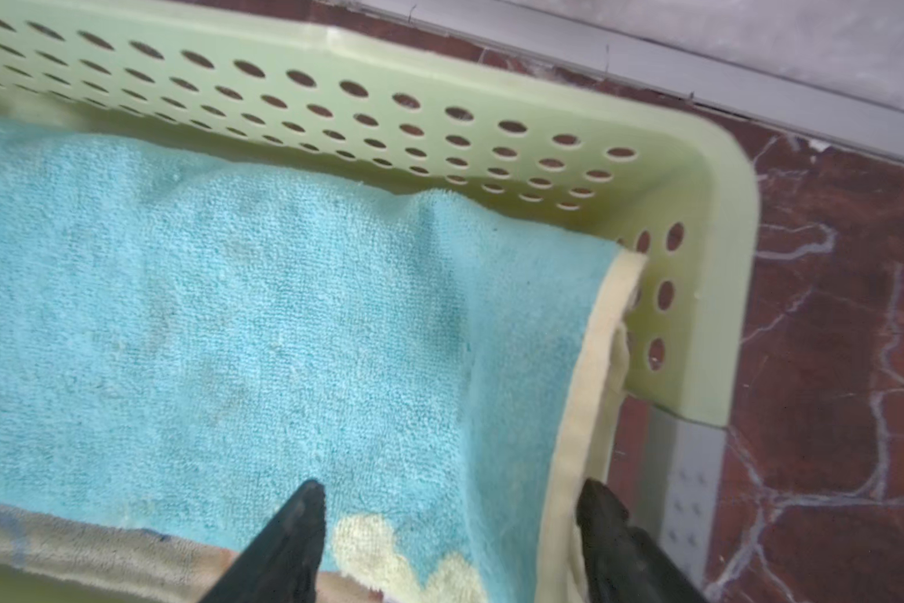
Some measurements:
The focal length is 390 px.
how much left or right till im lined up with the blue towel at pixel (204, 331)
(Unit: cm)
Left by 8.3 centimeters
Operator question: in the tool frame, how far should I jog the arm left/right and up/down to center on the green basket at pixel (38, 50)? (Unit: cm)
Left by 12.6 centimeters, up by 9.1 centimeters
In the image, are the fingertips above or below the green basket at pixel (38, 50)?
Below
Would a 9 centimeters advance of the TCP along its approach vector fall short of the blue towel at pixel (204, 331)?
No
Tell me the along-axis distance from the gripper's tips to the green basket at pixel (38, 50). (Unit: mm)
Around 79 millimeters
